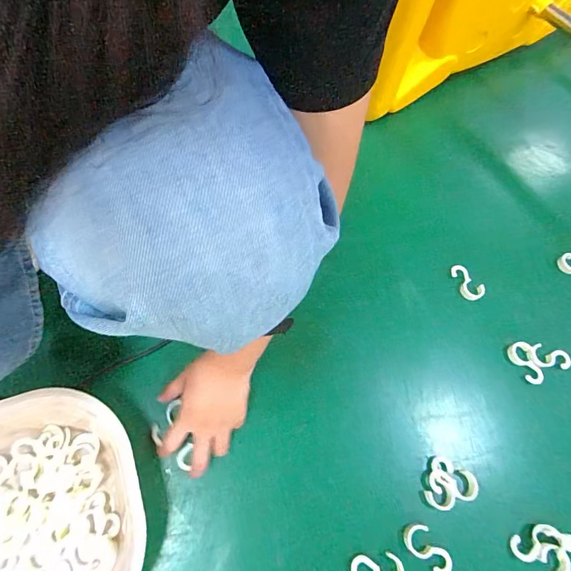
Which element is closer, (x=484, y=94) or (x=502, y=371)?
(x=502, y=371)

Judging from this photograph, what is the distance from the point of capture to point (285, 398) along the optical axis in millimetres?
566

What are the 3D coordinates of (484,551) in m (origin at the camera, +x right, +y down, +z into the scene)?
(0.228, 0.305, 0.518)

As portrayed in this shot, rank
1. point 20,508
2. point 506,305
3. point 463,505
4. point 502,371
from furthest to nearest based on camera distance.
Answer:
point 506,305 > point 502,371 > point 463,505 > point 20,508

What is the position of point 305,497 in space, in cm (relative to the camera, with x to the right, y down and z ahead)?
(2.1, 25.6, 52.1)

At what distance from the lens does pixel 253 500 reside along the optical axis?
0.512m

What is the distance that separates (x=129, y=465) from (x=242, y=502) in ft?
0.507

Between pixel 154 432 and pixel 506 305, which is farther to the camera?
pixel 506 305

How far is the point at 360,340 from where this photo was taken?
0.607m

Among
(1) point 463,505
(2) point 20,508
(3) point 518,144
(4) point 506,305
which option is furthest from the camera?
(3) point 518,144

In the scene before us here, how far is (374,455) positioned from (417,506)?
70 mm

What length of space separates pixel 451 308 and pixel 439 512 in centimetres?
28.3

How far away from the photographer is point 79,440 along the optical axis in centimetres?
48.2

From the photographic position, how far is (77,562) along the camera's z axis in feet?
1.473

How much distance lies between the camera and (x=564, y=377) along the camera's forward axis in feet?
2.017

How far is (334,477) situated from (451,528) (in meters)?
0.143

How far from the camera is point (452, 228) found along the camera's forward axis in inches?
30.25

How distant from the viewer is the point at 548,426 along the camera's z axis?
583mm

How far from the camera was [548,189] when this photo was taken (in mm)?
925

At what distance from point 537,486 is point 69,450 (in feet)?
1.877

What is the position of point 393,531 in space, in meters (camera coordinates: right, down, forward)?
(0.124, 0.286, 0.514)

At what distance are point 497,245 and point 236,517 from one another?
1.990 feet
